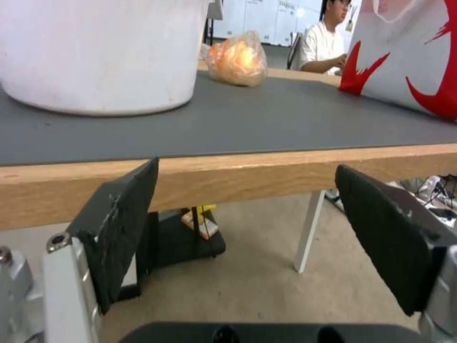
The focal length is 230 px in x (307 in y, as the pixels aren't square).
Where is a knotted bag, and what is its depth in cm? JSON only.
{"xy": [238, 59], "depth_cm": 40.6}
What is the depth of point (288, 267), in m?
1.263
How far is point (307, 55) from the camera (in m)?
2.100
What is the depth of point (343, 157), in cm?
21.5
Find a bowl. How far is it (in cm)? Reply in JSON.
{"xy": [103, 53], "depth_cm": 18.6}
